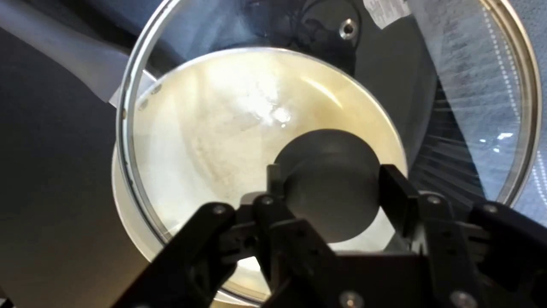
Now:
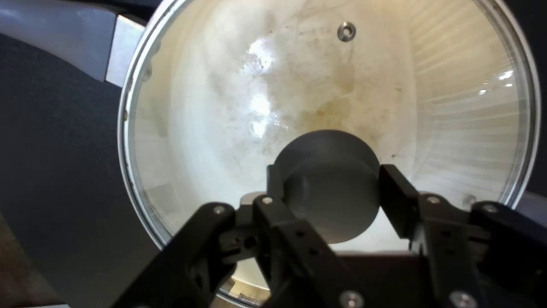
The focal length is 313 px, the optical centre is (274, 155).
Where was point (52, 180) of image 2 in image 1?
[17, 157]
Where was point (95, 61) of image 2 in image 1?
[105, 86]
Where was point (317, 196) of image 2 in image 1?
moved
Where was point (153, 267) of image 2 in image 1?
on the gripper
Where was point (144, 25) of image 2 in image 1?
[155, 73]
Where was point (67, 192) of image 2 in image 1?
[28, 171]
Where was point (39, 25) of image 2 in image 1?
[70, 53]
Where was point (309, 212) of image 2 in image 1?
moved
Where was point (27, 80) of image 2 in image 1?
[24, 69]
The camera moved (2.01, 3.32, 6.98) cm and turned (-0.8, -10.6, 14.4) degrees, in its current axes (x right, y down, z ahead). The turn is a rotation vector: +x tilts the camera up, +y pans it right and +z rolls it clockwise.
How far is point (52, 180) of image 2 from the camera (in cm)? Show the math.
In image 1: (17, 157)
Lens distortion: small
Without the rotation = (17, 157) rotated by (0.8, 10.6, -14.4) degrees = (108, 202)
Disparity in x = 108 − 52 = 56 px
Pixels from centre = 108 − 274 = -166 px
Depth = (focal length × move right − pixels from centre × move ahead) ÷ disparity = (313 × 2.01 − (-166) × 6.98) ÷ 56 = (629.13 − (-1158.68)) ÷ 56 = 1787.81 ÷ 56 = 31.9 cm
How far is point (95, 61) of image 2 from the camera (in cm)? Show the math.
In image 1: (105, 86)
Lens distortion: small
Without the rotation = (105, 86) rotated by (0.8, 10.6, -14.4) degrees = (162, 121)
Disparity in x = 162 − 95 = 67 px
Pixels from centre = 162 − 274 = -112 px
Depth = (focal length × move right − pixels from centre × move ahead) ÷ disparity = (313 × 2.01 − (-112) × 6.98) ÷ 67 = (629.13 − (-781.76)) ÷ 67 = 1410.89 ÷ 67 = 21.1 cm
